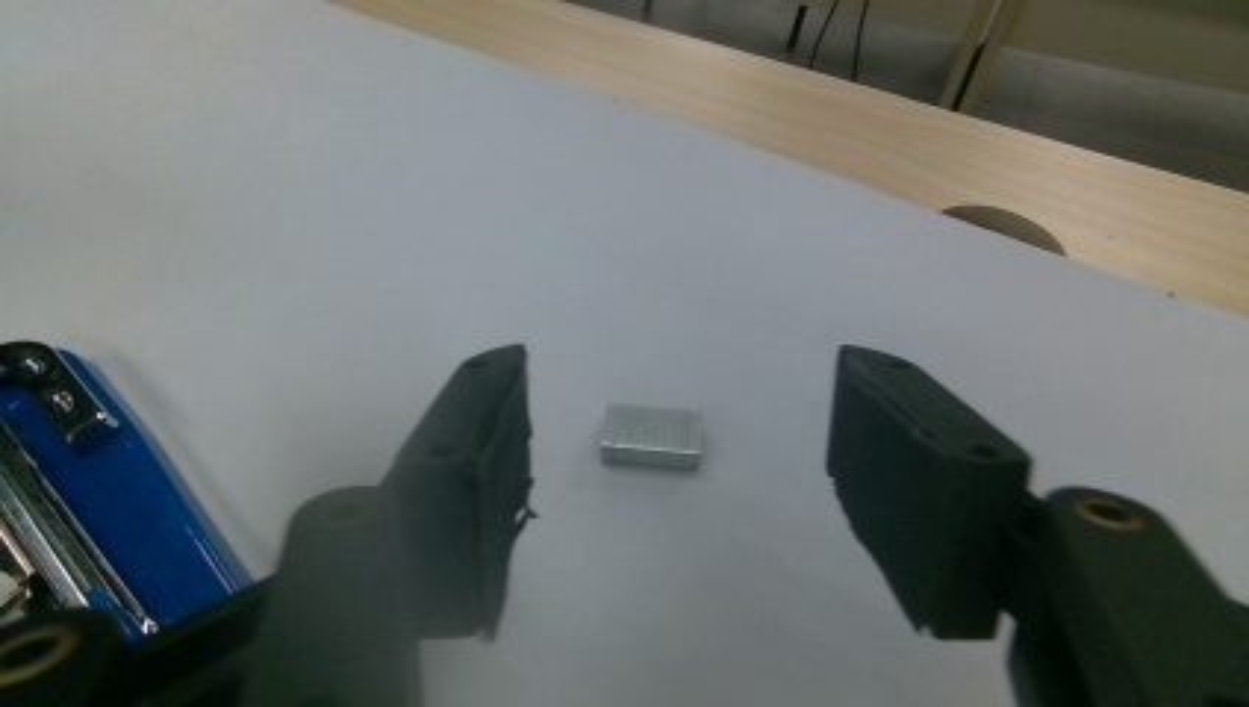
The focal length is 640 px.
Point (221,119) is 0.000 meters above the table.
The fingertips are 0.049 meters off the table.
